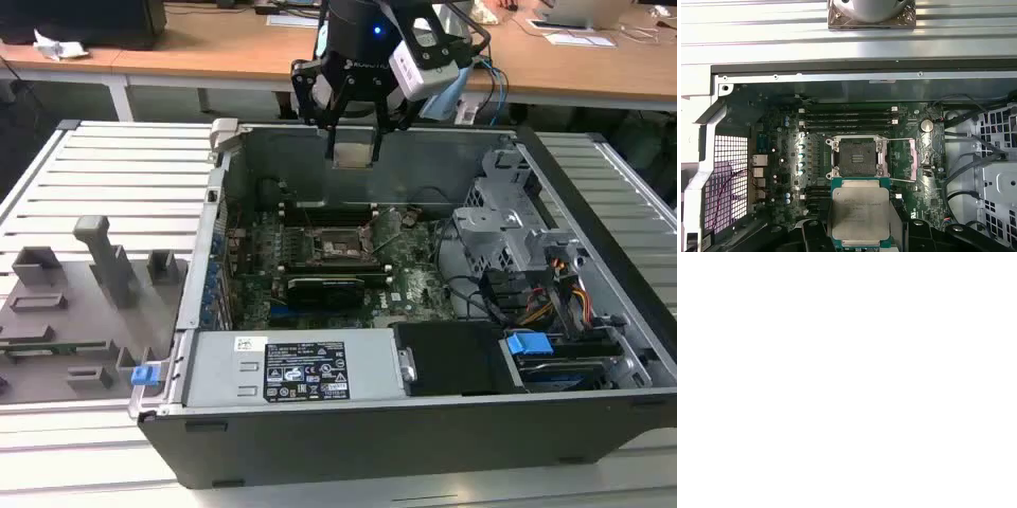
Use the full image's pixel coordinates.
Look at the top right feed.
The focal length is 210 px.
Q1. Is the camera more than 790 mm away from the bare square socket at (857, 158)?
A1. no

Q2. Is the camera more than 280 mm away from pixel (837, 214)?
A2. no

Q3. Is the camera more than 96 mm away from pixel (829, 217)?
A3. yes

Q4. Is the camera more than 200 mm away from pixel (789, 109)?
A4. yes

